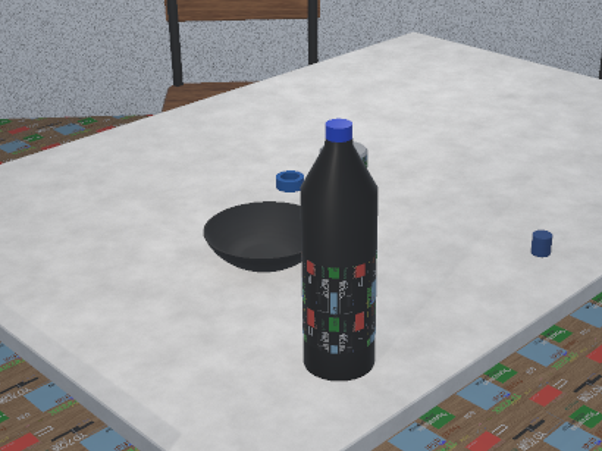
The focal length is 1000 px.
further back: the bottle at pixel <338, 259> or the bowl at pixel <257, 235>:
the bowl
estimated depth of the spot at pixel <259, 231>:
1.51 meters
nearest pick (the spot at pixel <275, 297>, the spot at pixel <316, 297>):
the spot at pixel <316, 297>
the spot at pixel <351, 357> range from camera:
1.18 meters
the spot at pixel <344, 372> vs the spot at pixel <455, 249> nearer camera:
the spot at pixel <344, 372>
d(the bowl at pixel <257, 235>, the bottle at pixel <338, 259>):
0.41 meters
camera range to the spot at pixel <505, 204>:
1.61 meters
